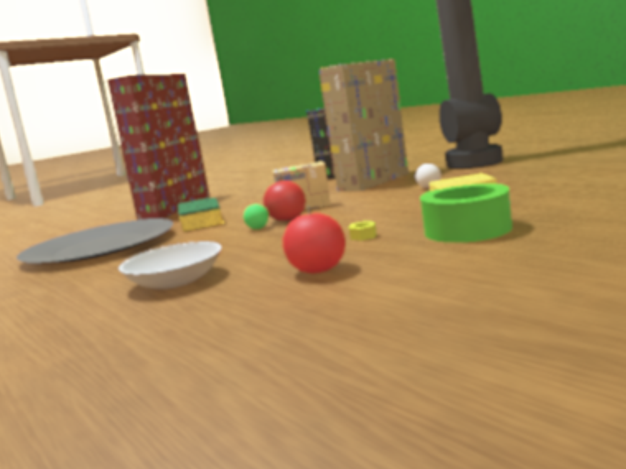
Is it the box at pixel (158,142) or the sponge at pixel (200,214) that's closer to the camera?
the sponge

Of the bowl at pixel (172,260) and point (376,101), which one is farther from the camera?
point (376,101)

Depth-wise, point (158,134) or point (111,211): which comes first?
point (158,134)

